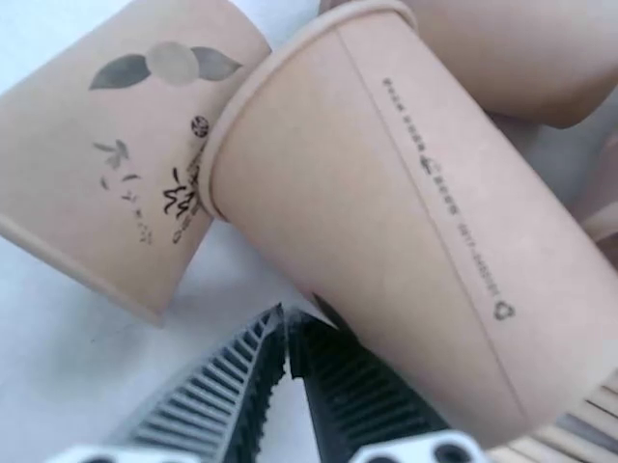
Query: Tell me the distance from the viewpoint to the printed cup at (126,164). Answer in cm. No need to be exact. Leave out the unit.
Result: 11
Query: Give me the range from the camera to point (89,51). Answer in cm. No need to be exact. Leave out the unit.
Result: 11
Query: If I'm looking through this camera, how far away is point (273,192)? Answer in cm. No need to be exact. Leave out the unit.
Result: 11
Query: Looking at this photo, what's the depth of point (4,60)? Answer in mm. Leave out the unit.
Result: 215
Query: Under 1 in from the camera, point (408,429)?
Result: nope
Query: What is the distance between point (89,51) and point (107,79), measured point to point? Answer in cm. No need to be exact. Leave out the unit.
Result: 1
